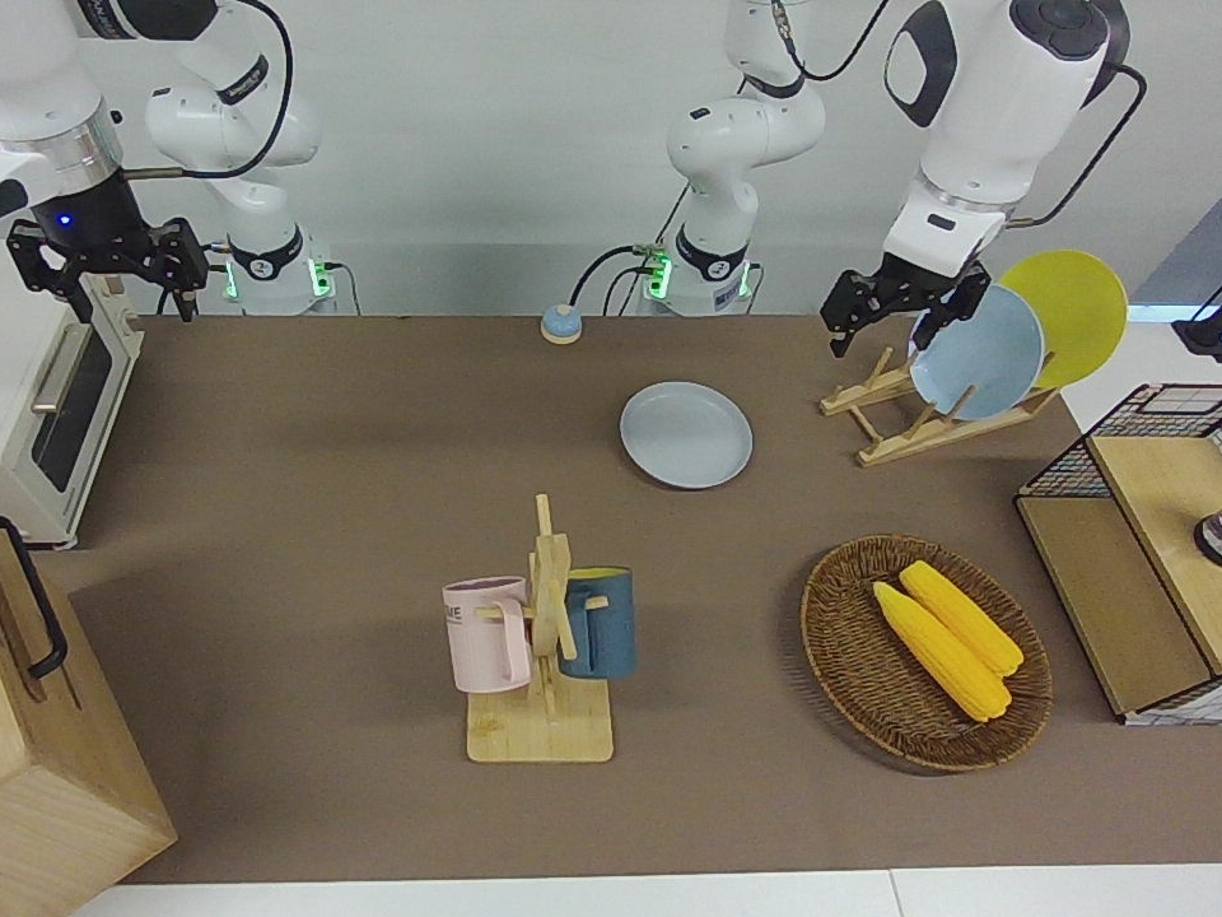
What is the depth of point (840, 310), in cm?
77.2
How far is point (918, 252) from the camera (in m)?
0.653
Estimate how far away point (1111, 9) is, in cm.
62.8
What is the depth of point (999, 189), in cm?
63.3
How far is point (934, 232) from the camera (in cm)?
65.2
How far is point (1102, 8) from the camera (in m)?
0.629
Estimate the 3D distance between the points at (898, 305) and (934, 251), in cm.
12.2
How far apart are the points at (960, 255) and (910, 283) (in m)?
0.088
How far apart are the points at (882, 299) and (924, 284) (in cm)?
4.8
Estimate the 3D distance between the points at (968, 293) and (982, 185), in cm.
16.9
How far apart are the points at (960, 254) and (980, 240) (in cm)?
3.5
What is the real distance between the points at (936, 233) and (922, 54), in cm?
14.5
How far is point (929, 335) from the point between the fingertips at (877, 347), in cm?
5.0
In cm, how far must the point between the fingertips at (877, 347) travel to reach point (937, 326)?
5.9
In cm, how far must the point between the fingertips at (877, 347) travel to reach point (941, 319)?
6.6
